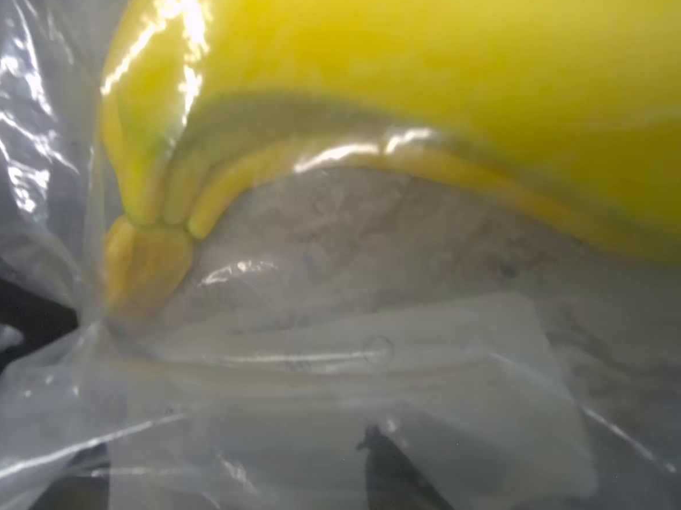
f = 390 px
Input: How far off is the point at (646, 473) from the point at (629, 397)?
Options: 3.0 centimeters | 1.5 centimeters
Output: 1.5 centimeters
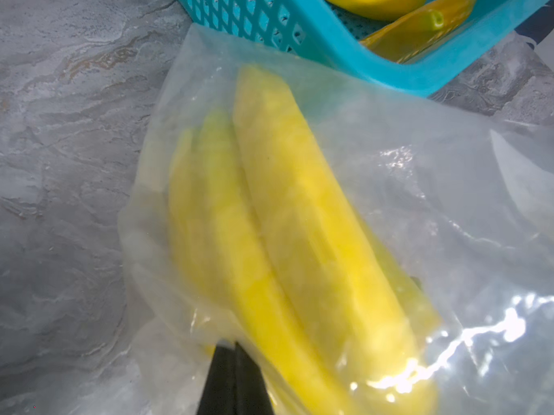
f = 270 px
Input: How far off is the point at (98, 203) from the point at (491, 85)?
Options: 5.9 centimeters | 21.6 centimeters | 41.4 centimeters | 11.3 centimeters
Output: 41.4 centimeters
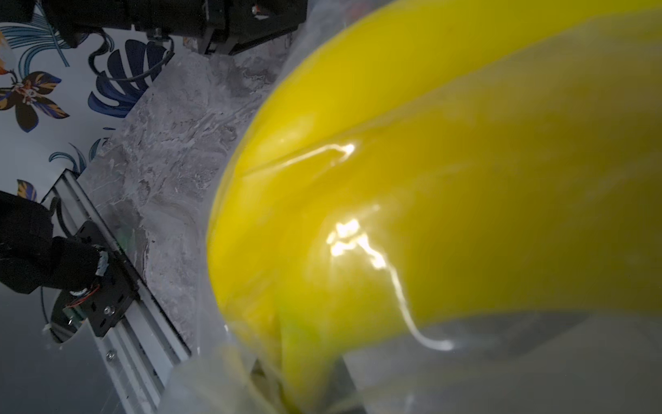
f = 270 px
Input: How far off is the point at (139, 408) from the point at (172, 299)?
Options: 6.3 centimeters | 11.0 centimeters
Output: 11.0 centimeters
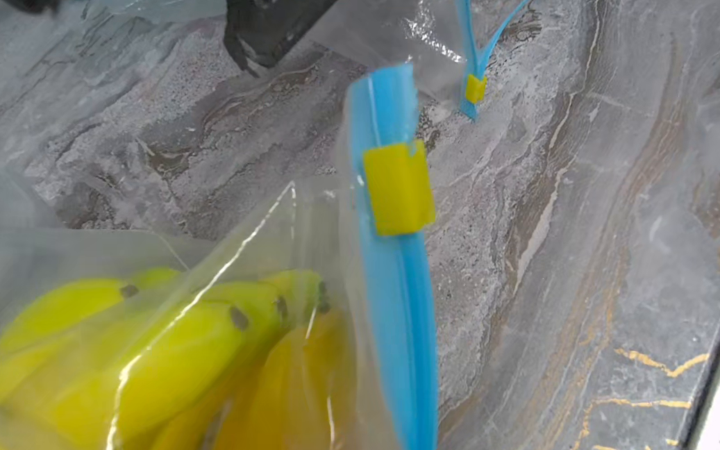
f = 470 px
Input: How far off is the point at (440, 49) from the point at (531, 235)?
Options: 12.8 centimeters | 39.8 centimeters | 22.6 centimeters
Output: 12.8 centimeters
